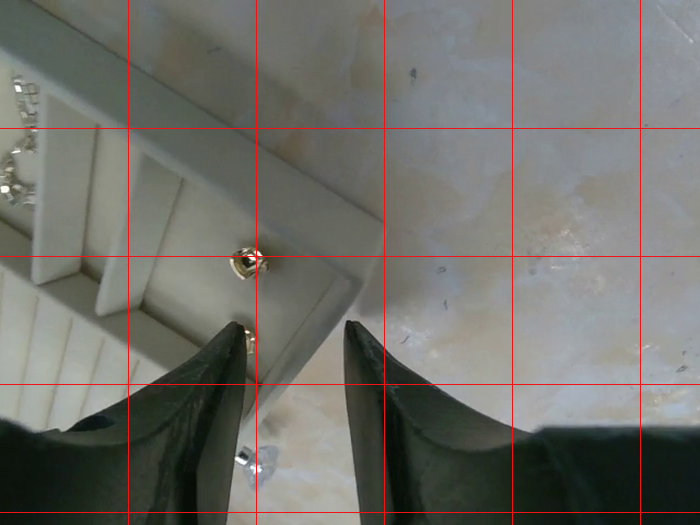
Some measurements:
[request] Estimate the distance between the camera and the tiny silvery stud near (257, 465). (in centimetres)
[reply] approx. 19.1 centimeters
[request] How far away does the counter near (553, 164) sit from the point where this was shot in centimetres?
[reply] approx. 11.9 centimeters
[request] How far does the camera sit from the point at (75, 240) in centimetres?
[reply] approx. 15.5 centimeters
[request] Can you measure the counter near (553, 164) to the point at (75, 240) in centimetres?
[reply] approx. 14.9 centimeters
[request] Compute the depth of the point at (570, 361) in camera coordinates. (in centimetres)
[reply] approx. 14.6 centimeters
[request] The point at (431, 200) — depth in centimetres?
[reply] approx. 13.0 centimeters
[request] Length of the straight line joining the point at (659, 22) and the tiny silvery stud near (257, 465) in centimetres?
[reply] approx. 18.9 centimeters
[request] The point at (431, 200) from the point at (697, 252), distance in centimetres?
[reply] approx. 6.5 centimeters
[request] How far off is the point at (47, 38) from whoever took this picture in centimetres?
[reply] approx. 11.5 centimeters
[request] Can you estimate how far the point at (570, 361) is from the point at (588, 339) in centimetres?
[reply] approx. 1.0 centimeters
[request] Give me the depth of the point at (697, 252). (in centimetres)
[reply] approx. 12.2 centimeters
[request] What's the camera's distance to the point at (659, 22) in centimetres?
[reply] approx. 10.0 centimeters
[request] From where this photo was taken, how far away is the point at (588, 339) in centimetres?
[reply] approx. 14.1 centimeters
